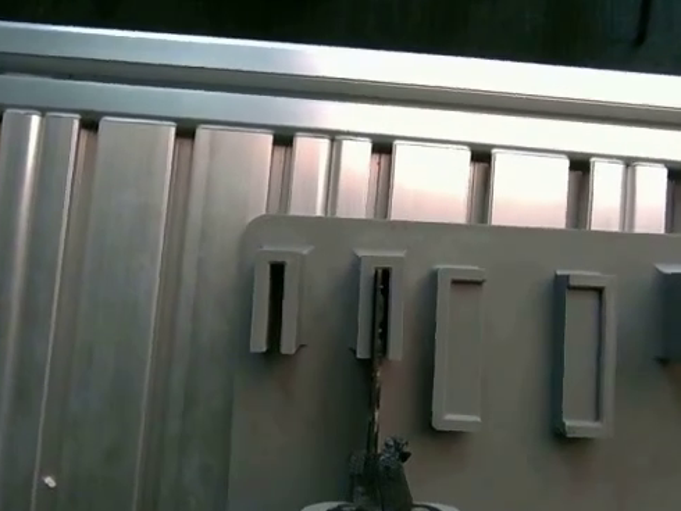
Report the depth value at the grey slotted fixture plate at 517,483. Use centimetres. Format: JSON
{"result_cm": 20.7}
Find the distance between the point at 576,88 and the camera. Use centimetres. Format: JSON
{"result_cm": 21.7}
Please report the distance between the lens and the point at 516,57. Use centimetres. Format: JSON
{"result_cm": 105.2}
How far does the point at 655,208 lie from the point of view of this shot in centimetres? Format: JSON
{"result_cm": 21.7}
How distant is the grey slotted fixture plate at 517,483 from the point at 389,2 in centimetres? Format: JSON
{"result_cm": 102.6}
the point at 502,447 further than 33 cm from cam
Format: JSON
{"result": false}
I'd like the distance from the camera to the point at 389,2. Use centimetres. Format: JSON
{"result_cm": 105.4}
